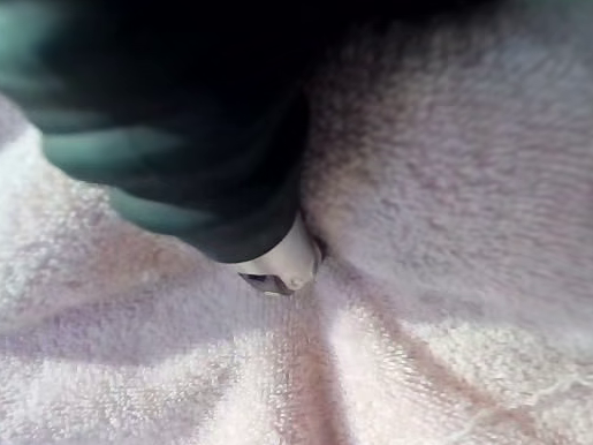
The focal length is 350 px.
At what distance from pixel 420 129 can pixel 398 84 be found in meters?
0.013

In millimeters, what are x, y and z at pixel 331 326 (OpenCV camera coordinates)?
(11, 32, 105)

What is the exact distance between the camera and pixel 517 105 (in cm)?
9.4

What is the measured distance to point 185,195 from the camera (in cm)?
6.3

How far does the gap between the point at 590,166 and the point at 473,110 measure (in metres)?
0.041

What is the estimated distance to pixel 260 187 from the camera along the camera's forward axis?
72 millimetres

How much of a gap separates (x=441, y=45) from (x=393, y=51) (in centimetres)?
1.1

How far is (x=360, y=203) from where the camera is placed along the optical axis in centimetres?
9.8

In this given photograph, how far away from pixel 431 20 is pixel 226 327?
0.098 meters

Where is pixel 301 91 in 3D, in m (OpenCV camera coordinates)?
(0.001, -0.028, 0.076)

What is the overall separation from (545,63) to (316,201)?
0.068 metres

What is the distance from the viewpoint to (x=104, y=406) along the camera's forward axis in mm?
102

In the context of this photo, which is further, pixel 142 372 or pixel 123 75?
pixel 142 372

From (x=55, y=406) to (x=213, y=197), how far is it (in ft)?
0.301

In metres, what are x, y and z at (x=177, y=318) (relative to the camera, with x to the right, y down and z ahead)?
(-0.037, 0.030, 0.105)

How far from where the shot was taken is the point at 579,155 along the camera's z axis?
0.100m

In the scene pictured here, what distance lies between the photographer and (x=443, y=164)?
0.097 metres

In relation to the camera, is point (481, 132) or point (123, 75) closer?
point (123, 75)

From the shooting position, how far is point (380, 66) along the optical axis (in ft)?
0.299

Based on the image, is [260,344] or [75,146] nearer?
[75,146]

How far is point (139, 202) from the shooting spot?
0.211 ft
